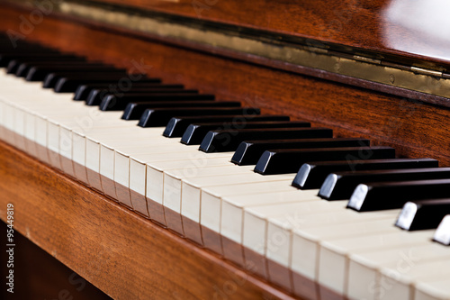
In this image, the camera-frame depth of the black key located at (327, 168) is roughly 48.0 cm.
